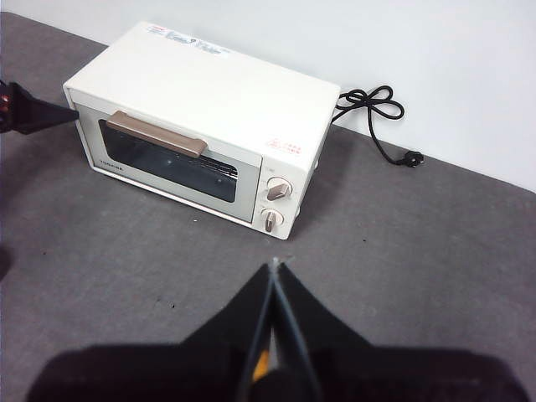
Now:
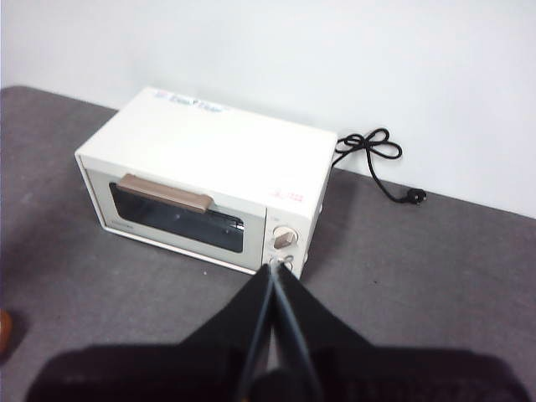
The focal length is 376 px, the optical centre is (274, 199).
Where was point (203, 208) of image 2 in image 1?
[197, 152]
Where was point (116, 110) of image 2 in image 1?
[108, 45]
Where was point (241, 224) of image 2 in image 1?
[235, 172]
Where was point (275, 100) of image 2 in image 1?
[277, 46]
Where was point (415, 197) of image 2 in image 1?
[412, 160]
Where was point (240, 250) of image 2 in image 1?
[232, 200]
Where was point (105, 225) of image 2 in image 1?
[94, 165]
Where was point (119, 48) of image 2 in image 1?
out of view
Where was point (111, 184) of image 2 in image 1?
[101, 121]
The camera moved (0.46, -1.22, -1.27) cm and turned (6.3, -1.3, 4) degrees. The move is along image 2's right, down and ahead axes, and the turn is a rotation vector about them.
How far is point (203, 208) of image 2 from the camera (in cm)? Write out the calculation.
Match in image 1: (197, 152)
Lens distortion: small
Corrected for the turn = (197, 152) rotated by (-6.3, 1.3, -4) degrees = (205, 199)
Disparity in y = 199 - 208 = -9 px, too small to triangulate
Depth by eye: about 51.6 cm
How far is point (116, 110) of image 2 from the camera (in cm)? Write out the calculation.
Match in image 1: (108, 45)
Lens distortion: small
Corrected for the turn = (108, 45) rotated by (-6.3, 1.3, -4) degrees = (115, 104)
Disparity in y = 104 - 110 = -6 px, too small to triangulate
Depth by eye: about 98.0 cm
